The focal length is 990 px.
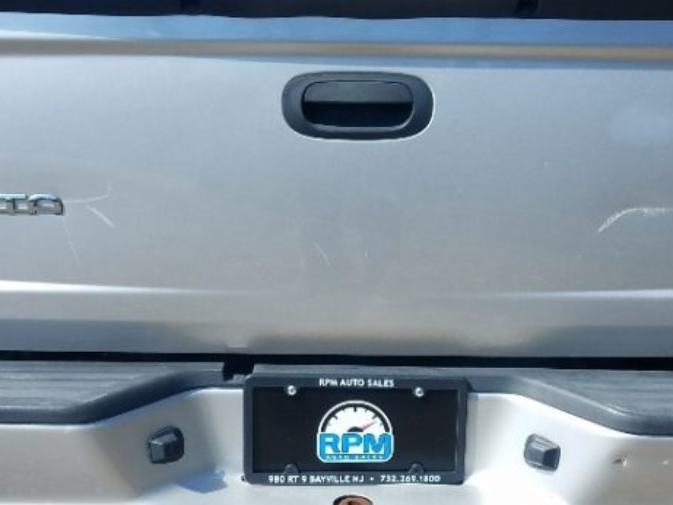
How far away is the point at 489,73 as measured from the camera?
6.08 ft

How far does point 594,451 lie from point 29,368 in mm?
1118

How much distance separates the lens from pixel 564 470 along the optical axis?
192 cm

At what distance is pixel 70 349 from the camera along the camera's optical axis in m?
2.00

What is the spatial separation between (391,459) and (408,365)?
0.62ft

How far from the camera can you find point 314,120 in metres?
1.87

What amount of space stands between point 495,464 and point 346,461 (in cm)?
30

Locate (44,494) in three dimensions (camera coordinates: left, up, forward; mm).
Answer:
(563, -465, 1927)

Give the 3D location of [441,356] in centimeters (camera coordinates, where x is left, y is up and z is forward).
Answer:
(-21, -21, 202)

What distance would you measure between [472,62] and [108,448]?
1004mm

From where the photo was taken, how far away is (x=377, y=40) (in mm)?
1849

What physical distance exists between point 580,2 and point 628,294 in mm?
570

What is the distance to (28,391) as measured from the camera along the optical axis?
191cm

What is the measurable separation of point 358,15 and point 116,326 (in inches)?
30.5

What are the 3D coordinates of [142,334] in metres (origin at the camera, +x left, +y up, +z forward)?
(0.39, -0.16, 1.98)

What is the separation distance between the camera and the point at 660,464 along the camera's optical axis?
1862 millimetres

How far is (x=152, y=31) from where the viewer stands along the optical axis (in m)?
1.83

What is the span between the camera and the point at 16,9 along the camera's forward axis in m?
1.84
